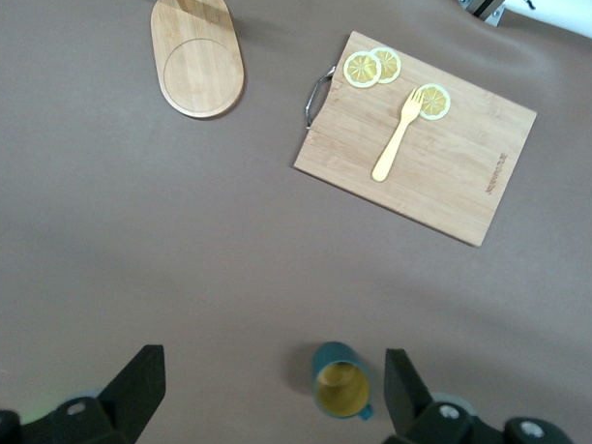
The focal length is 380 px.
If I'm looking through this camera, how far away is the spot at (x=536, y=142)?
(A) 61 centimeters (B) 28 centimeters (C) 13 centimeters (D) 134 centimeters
A
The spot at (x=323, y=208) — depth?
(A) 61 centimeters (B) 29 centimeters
A
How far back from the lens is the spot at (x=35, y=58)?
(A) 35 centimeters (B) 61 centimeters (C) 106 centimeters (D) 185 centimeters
B
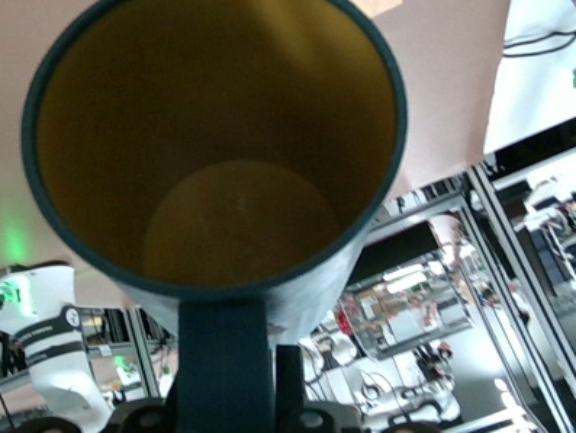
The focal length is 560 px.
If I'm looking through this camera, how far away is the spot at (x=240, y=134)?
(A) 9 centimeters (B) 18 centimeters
B
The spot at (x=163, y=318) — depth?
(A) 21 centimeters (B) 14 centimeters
B
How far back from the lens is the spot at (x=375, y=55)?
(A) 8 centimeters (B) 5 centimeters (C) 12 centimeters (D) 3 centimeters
C
